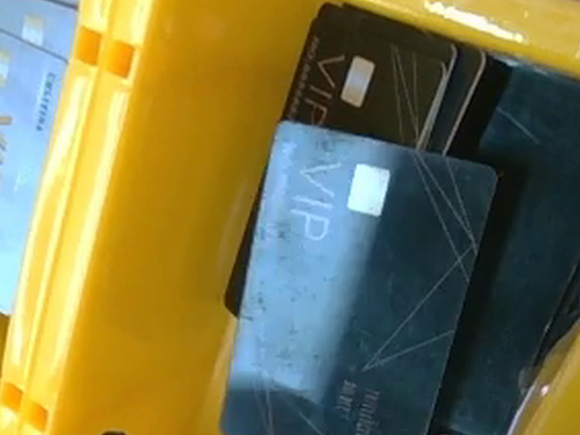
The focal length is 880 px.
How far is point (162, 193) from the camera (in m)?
0.209
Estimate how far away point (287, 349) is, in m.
0.228
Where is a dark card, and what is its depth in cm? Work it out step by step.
Location: (369, 208)
Edges: (246, 286), (451, 340)
Span in pixels = sqrt((451 - 246)**2 + (340 - 286)**2) = 212 px
Actual span ~ 5.2 cm
Distance from the camera = focal length * actual span / span in pixels = 880 * 5.2 / 212 = 21.6 cm
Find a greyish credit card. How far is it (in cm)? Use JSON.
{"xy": [1, 78], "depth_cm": 27.2}
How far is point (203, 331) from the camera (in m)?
0.259
